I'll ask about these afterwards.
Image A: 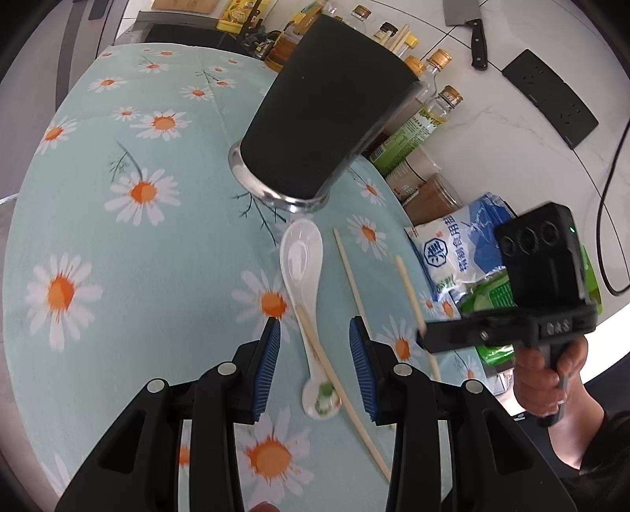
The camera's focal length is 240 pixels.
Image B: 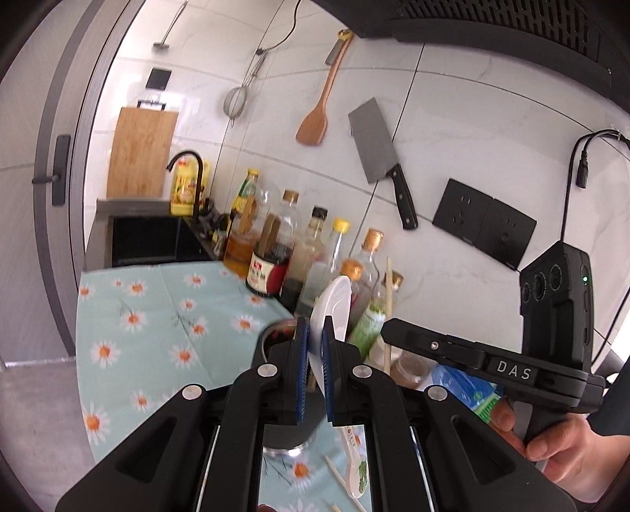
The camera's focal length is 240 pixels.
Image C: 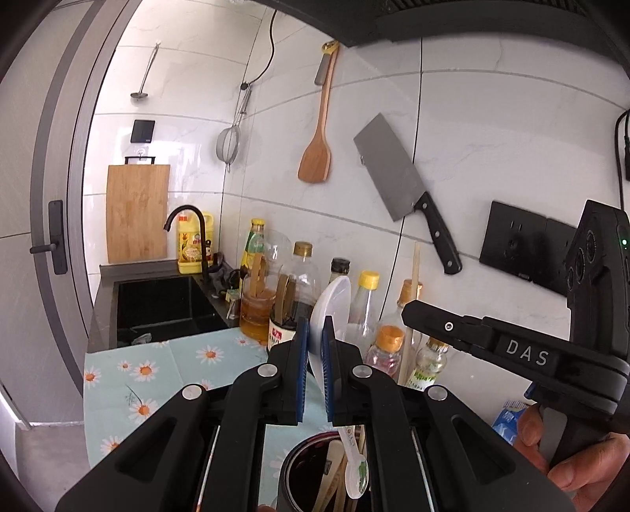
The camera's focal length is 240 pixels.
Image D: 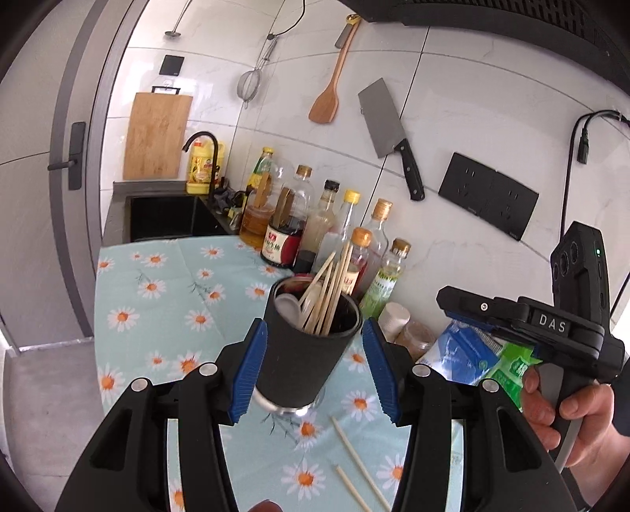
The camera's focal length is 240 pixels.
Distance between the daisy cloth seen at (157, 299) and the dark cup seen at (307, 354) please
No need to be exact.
33 cm.
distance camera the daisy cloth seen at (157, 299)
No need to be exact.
38 cm.
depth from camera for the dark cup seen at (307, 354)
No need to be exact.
23 cm.
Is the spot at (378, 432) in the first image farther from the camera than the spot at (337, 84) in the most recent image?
No.
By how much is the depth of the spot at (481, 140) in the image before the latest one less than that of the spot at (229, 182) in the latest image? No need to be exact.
75 cm.
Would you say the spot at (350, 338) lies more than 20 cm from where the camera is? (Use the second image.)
Yes.
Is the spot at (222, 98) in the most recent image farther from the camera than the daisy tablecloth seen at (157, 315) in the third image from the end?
Yes.
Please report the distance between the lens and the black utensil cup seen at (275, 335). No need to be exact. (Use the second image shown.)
27 cm.
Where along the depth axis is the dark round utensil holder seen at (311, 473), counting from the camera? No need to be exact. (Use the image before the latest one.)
18 cm.
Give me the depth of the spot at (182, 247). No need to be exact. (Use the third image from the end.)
90 cm.
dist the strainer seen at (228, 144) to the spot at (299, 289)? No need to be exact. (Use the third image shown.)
64 cm.
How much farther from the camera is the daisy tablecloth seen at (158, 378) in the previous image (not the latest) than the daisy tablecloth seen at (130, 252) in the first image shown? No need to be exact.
24 cm.
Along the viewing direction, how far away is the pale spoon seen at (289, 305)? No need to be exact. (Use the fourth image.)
28 cm.
